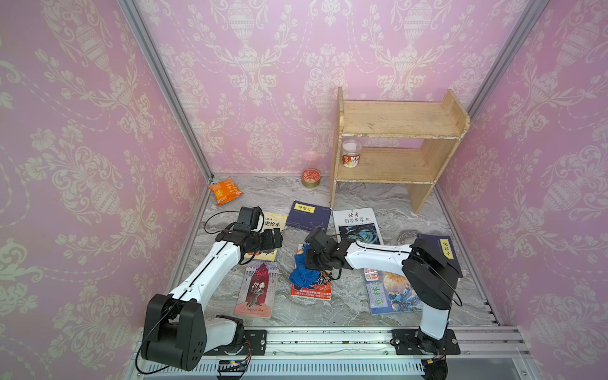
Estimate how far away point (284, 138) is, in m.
1.097
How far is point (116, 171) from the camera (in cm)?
68.1
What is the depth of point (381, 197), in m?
1.144
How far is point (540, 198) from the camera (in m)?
0.692
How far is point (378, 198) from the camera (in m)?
1.142
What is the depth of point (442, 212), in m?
1.094
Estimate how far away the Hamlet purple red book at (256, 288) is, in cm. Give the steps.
Actual size ≈ 13.4 cm
Endpoints: (239, 286), (274, 290)
Apparent size = √((274 - 239)² + (290 - 286)²) = 35 px
Focal length ≈ 240 px
Depth = focal length · actual size / apparent size = 240 · 13.4 / 35 = 91.9 cm
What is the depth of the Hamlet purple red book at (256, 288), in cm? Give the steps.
Actual size ≈ 19.7 cm
Endpoints: (252, 316), (260, 260)
Apparent size = √((260 - 252)² + (316 - 260)²) = 57 px
Depth = focal length · actual size / apparent size = 240 · 19.7 / 57 = 82.9 cm
